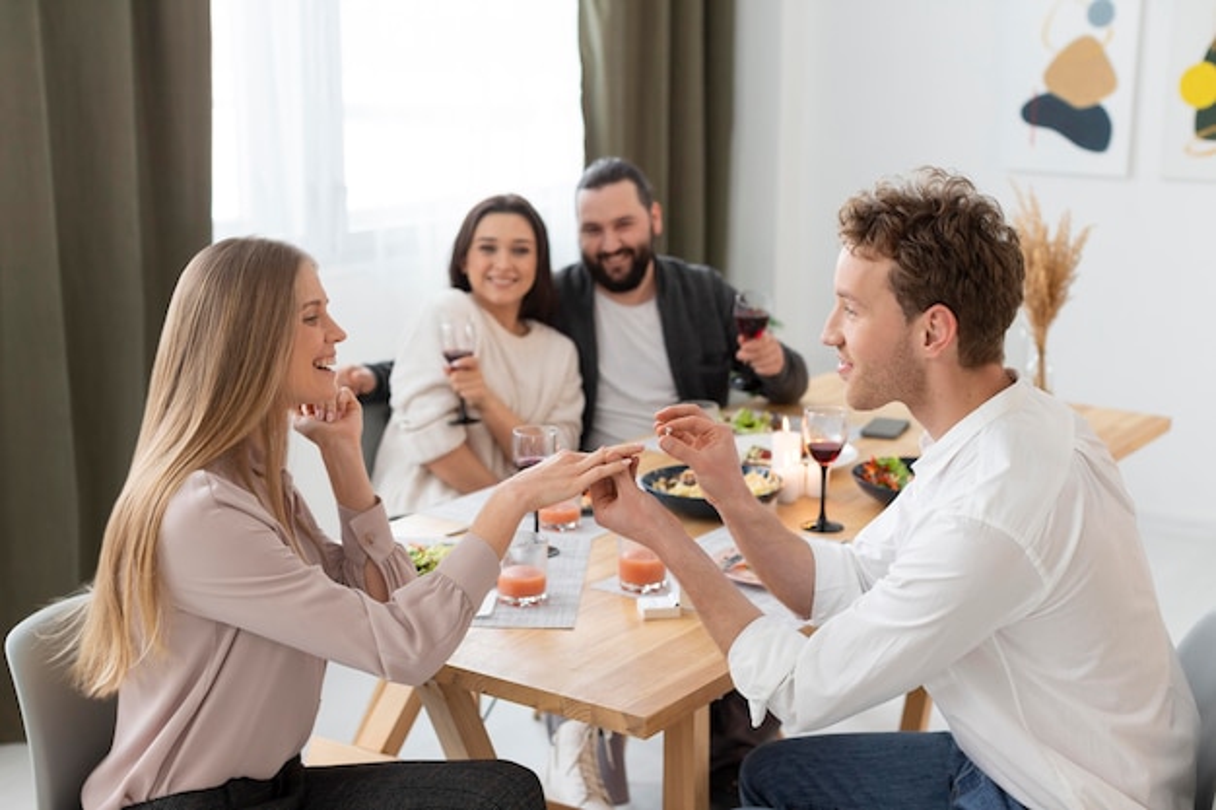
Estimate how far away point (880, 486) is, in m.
2.783
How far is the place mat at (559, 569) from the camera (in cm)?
227.9
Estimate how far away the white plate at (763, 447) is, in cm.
316.2
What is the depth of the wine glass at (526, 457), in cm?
241.2
